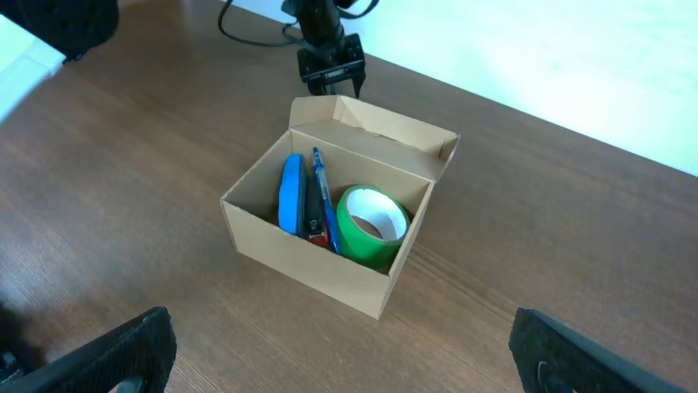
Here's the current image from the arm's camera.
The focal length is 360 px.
**How far to the left or right of where the gripper is pointing is the green tape roll? In cm, please.**
It's 2.4 cm to the right.

**Give the distance from the end effector fingertips to the blue pen. In cm, please.**
Around 30.3 cm to the blue pen.

**Robot, how far forward along the tool axis is the green tape roll from your fingertips? In cm, please.**
Around 32.5 cm forward.

**how far do the fingers have to go forward to get to the blue magnetic whiteboard duster
In cm, please.**
Approx. 32.4 cm.

**left or right of the jaws: the blue magnetic whiteboard duster**
From what I can see, left.

